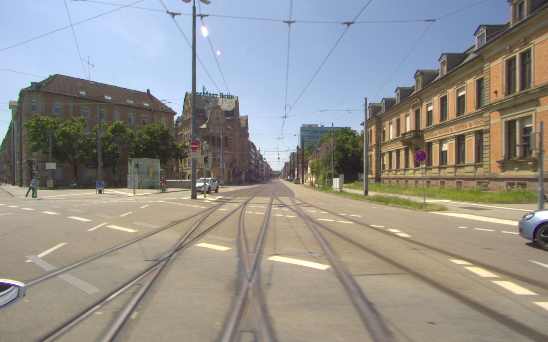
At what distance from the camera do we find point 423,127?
31.8 metres

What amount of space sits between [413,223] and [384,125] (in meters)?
36.8

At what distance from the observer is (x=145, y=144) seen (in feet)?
164

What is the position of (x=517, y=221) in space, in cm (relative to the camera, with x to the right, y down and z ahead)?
(931, 165, 1073)

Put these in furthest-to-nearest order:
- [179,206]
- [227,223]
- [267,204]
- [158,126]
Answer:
[158,126] → [267,204] → [179,206] → [227,223]

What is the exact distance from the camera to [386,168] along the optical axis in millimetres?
42501

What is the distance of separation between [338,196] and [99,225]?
20.2 metres

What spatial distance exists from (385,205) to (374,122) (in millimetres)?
31845

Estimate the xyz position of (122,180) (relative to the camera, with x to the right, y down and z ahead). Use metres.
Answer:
(-29.89, 0.84, 55.15)

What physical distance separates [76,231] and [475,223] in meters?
13.1

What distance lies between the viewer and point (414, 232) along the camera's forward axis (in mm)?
8108

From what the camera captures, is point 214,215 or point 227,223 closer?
point 227,223

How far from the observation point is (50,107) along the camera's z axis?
155 ft

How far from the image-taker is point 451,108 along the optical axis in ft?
88.2

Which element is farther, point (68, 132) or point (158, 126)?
point (158, 126)

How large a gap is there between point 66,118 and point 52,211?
46810mm

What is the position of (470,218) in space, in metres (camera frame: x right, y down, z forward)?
(8.11, 1.68, 11.59)

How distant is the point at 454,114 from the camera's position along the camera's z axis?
86.6 ft

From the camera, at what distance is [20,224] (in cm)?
860

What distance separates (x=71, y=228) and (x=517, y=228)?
46.8ft

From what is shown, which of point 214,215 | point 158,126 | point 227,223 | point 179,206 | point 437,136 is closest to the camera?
point 227,223

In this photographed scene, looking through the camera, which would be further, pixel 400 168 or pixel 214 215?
pixel 400 168

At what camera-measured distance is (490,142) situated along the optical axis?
821 inches
